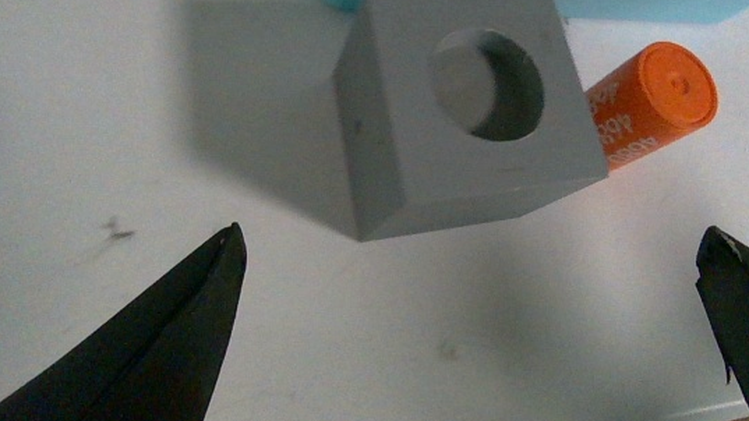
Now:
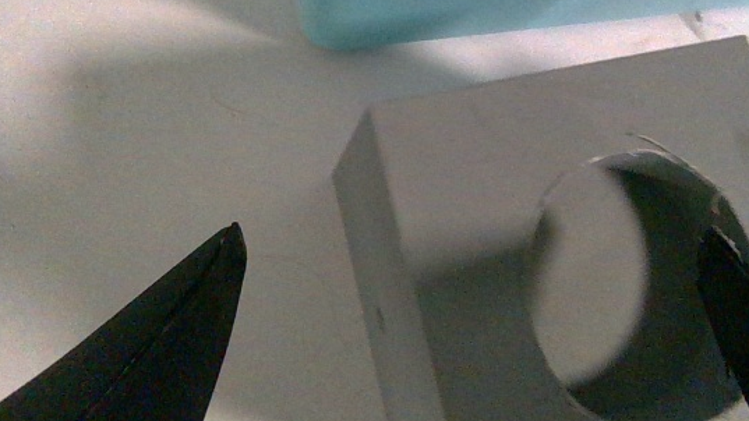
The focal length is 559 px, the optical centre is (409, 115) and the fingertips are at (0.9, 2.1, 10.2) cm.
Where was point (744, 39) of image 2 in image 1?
out of view
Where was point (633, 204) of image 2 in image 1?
[491, 68]
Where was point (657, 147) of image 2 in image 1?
[499, 30]
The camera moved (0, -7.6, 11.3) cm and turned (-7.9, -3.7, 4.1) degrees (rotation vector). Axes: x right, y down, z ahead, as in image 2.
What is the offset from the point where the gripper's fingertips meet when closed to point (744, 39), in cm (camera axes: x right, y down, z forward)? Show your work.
Same point in image 1: out of view, so can't triangulate
Depth by eye ≈ 12.2 cm
Right of the camera = (x - centre x) · depth / focal length = (744 - 409) · 12.2 / 559 = 7.3 cm
Down from the camera = (y - centre y) · depth / focal length = (39 - 115) · 12.2 / 559 = -1.7 cm
From the fingertips = (right, down, depth) - fingertips = (7.3, -1.7, 12.2) - (0.9, 2.1, 10.2) = (6.4, -3.8, 2.0) cm
Would closing now pinch that exact spot? no
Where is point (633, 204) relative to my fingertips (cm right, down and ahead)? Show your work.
Same point in image 1: (491, 68)
Lens distortion: small
Corrected for the turn = (491, 68) rotated by (7.9, 3.7, -4.1) degrees = (524, -19)
Shift in y = -19 - 204 = -223 px
Pixels from centre = -19 - 115 = -134 px
Depth = (focal length · move down - pixels from centre · move ahead) / shift = (559 · (-7.6) - (-134) · 11.3) / (-223) = (-4248.4 - (-1514.2)) / (-223) = -2734.2 / (-223) = 12.3 cm
Right of the camera = (x - centre x) · depth / focal length = (633 - 409) · 12.3 / 559 = 4.9 cm
Down from the camera = (y - centre y) · depth / focal length = (204 - 115) · 12.3 / 559 = 2.0 cm
From the fingertips = (right, down, depth) - fingertips = (4.9, 2.0, 12.3) - (0.9, 2.1, 10.2) = (4.0, -0.1, 2.1) cm
Would closing now pinch that exact spot? no
